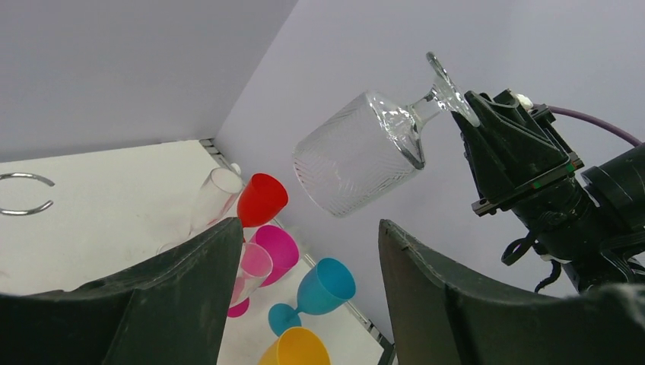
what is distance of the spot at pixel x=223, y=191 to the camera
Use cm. 47.5 centimeters
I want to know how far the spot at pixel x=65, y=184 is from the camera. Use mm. 563 millimeters
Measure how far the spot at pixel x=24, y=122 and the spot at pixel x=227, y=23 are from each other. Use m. 0.388 meters
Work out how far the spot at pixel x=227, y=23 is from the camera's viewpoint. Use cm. 65.5 centimeters
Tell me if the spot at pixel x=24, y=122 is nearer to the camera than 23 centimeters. nope
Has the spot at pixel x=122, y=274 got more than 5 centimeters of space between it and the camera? yep
